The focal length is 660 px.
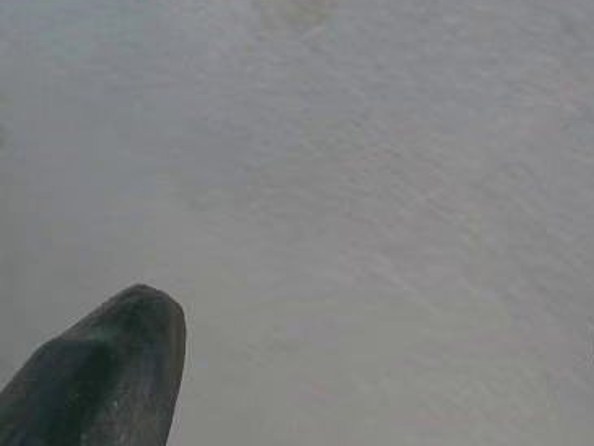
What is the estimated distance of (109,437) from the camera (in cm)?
6.9

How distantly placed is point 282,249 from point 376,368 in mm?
66

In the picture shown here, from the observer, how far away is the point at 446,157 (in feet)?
0.74

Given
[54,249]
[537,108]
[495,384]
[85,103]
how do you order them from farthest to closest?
[54,249] > [85,103] > [495,384] > [537,108]

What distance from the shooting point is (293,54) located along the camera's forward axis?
25.5 centimetres

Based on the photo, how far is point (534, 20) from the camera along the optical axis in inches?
7.64

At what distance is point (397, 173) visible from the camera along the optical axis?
240mm

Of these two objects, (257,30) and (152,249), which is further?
(152,249)

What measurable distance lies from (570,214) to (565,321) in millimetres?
38

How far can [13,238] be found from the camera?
1.482 ft

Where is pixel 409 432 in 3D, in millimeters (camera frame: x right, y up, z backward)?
(48, -90, -274)

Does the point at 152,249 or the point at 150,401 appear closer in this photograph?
the point at 150,401

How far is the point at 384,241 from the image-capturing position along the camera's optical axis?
253 mm

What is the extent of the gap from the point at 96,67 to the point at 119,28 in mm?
29

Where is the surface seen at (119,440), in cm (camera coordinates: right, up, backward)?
(-2.0, -2.4, -7.2)

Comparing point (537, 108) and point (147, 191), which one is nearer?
point (537, 108)

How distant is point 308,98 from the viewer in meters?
0.26

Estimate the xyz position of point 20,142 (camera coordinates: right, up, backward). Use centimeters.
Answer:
(-16.4, 4.7, -40.6)

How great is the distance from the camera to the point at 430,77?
0.22m

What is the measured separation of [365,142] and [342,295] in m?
0.07

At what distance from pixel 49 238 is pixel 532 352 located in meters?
0.31

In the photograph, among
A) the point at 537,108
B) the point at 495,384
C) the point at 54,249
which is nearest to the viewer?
the point at 537,108

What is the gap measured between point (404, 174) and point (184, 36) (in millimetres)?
117
